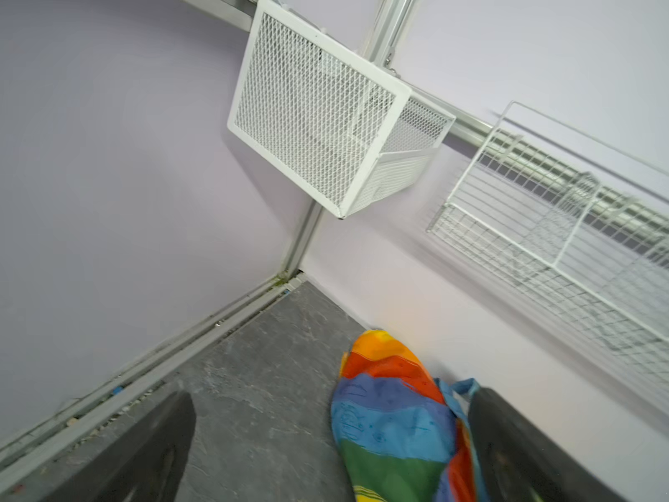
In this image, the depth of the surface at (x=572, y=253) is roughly 0.419 m.
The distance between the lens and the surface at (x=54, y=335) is 0.253 m.
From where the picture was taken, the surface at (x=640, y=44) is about 0.334 m away.
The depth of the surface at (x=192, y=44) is 0.224 m.
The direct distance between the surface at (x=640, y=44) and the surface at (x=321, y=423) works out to 0.585 m.
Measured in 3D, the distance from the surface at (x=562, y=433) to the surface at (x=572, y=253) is 0.301 m.
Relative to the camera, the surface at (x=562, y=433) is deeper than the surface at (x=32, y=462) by 0.252 m.
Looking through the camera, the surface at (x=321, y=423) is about 0.396 m away.
